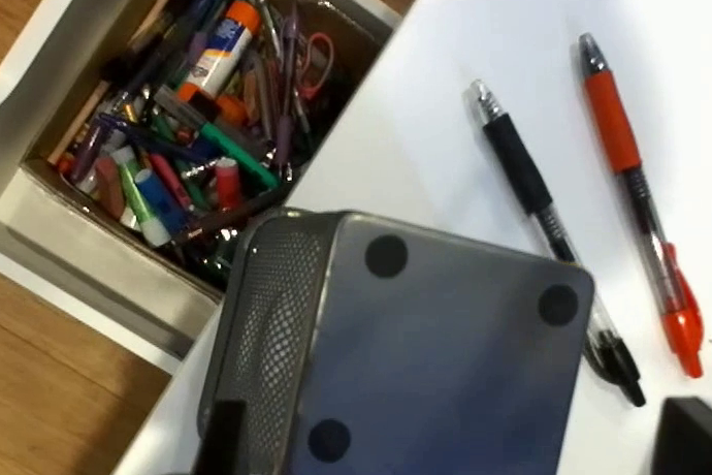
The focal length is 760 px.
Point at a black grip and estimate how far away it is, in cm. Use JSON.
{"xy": [513, 155], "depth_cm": 28.9}
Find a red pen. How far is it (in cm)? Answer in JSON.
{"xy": [682, 322], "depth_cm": 30.6}
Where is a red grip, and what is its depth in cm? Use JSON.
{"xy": [600, 85], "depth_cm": 29.4}
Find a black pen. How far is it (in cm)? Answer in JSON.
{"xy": [605, 346], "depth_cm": 30.3}
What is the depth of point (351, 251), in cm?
17.6
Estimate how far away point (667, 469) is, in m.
0.15
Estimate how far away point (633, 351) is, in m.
0.31
